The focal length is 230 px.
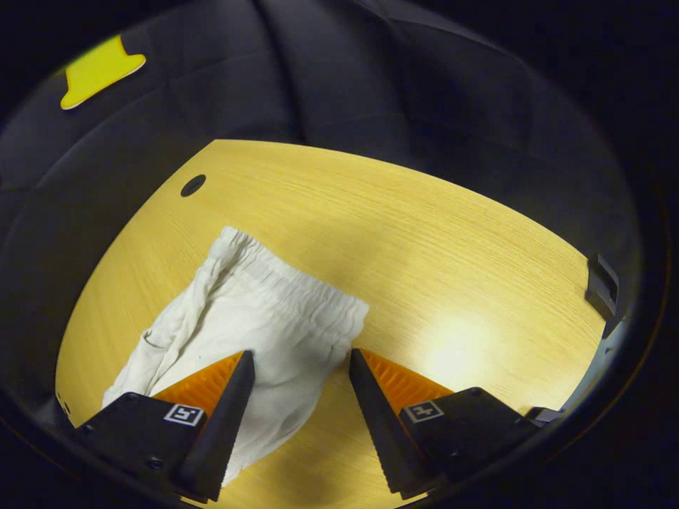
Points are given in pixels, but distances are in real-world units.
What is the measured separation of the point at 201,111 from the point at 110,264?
418mm

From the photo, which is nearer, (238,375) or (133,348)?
(238,375)

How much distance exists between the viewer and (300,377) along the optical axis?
12.7 centimetres

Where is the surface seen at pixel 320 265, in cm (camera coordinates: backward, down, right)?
(-17.1, 0.9, -1.4)

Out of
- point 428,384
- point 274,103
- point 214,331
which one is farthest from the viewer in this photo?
point 274,103

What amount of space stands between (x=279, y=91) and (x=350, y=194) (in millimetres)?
442

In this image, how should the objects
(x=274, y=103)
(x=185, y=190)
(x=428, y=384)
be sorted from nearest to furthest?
1. (x=428, y=384)
2. (x=185, y=190)
3. (x=274, y=103)

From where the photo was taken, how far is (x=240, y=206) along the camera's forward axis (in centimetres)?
23.4

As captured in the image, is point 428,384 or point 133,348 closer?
point 428,384

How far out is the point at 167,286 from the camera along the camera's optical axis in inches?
8.11

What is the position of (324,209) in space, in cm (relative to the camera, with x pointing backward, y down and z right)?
(-19.8, -4.5, -1.3)

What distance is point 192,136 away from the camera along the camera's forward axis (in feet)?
1.160

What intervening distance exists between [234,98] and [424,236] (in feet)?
1.763

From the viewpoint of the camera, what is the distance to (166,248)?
0.239 meters

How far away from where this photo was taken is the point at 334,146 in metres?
0.495

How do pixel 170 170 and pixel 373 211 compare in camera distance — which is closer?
pixel 373 211

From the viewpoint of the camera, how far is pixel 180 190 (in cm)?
31.4

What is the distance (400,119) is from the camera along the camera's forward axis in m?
0.412

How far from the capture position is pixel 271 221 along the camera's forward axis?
0.206 m

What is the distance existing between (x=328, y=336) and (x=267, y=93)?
0.570m

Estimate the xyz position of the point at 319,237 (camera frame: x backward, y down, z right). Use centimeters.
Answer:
(-18.4, -1.6, -1.6)

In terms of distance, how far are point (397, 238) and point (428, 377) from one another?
0.373 feet

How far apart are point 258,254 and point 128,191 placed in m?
0.385
